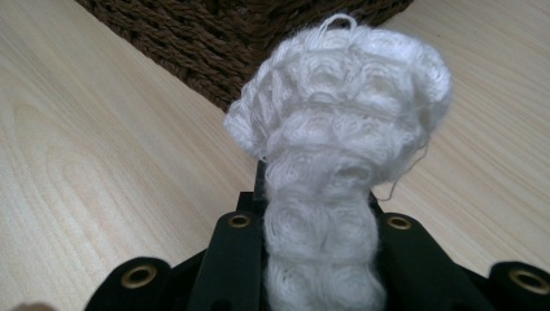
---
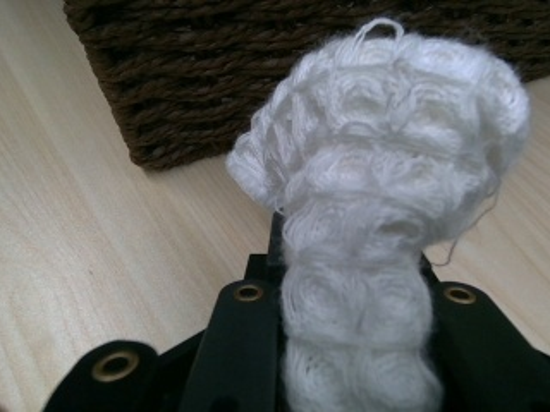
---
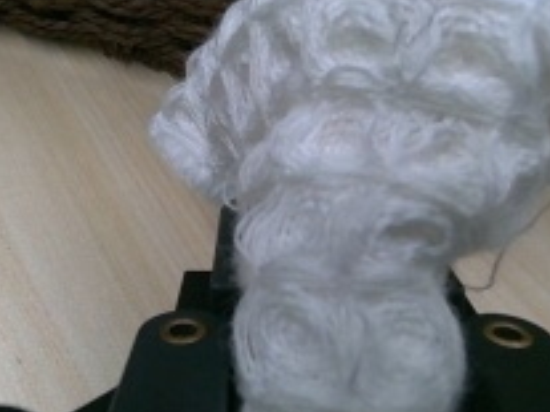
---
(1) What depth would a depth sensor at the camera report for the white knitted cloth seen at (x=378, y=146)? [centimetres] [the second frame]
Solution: around 6.8 cm
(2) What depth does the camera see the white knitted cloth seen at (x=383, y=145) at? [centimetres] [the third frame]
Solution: around 6.8 cm
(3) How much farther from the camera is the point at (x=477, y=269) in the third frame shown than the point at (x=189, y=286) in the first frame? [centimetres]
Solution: 10.4 cm
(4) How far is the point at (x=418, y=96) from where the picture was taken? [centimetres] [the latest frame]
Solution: around 6.7 cm
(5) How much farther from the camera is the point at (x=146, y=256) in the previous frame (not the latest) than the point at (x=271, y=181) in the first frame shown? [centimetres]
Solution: 7.6 cm
